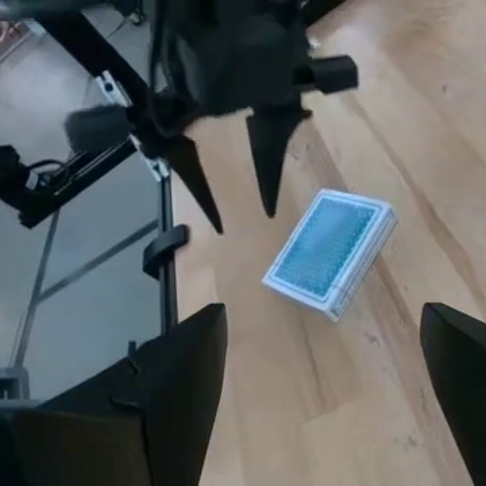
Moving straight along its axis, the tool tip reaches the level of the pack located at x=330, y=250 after 0.194 meters.
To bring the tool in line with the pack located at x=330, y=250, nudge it right.
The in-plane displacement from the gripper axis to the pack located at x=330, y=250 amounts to 0.023 meters to the right and 0.057 meters down.
